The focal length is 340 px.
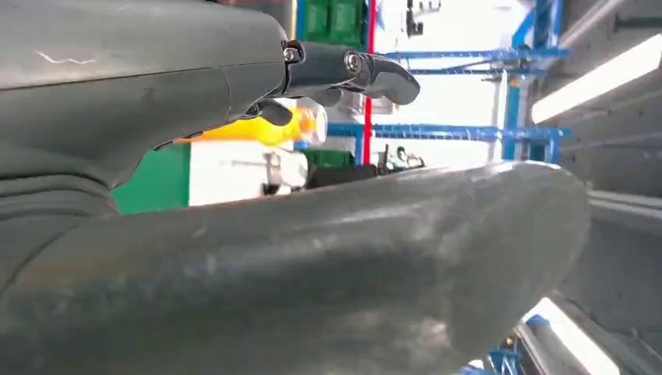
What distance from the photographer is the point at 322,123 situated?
1.526 feet

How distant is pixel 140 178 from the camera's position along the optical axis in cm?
51.8

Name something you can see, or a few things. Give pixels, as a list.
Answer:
- standing bottle (266, 129)

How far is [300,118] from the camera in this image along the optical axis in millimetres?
450
